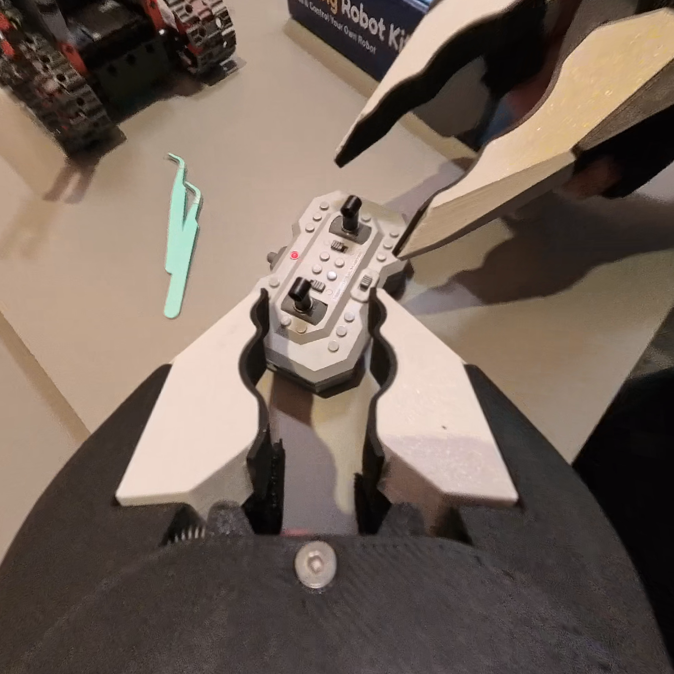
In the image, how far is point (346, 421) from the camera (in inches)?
6.90

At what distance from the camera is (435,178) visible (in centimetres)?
23.1

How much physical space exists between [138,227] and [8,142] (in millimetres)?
144

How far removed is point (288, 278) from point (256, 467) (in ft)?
0.349

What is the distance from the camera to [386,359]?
0.327 feet

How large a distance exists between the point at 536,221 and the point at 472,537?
0.218 m

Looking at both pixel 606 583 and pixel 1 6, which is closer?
pixel 606 583

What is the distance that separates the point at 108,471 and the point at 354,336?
0.106m

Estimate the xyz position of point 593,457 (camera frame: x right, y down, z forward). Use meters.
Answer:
(0.158, 0.074, 0.224)

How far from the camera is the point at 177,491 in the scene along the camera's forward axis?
6.2 cm

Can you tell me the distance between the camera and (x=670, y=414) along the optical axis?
0.653 feet

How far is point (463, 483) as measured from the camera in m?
0.066

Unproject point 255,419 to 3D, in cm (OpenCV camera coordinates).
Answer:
(-1.9, 1.8, 7.6)

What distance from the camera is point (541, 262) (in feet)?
0.683

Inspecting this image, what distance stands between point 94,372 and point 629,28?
25.9 cm

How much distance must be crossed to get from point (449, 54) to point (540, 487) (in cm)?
15.8

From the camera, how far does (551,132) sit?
0.112 meters

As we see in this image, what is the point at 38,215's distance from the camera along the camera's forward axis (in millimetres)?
218

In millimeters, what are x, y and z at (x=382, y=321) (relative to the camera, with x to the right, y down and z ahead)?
(14, -6, 114)
